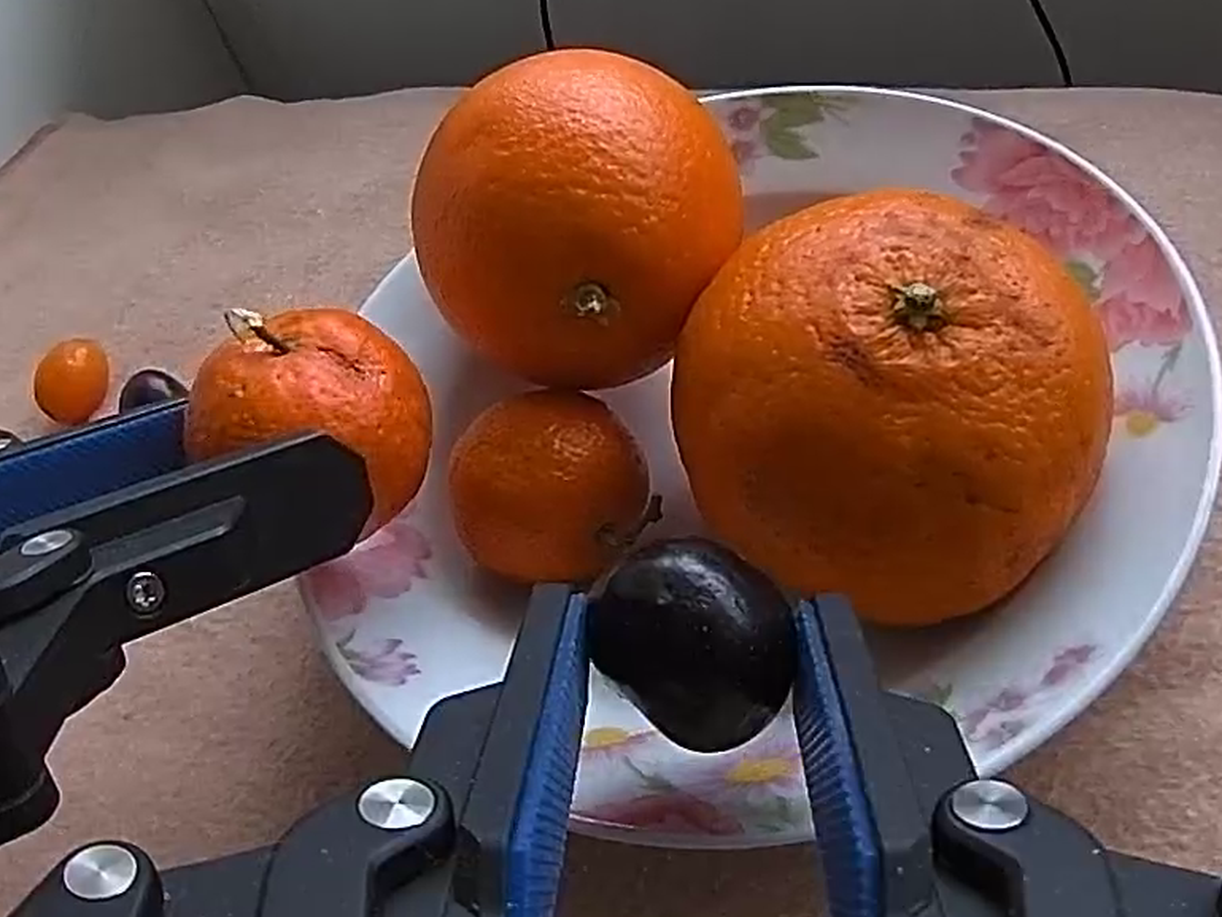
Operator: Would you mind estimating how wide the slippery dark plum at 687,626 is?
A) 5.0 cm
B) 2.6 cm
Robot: B)
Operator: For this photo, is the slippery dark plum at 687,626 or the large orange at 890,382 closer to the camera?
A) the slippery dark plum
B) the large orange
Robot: A)
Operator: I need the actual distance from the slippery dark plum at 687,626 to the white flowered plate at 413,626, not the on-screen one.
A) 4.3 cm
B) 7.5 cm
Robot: B)
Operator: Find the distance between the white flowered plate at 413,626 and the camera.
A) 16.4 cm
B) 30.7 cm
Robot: A)
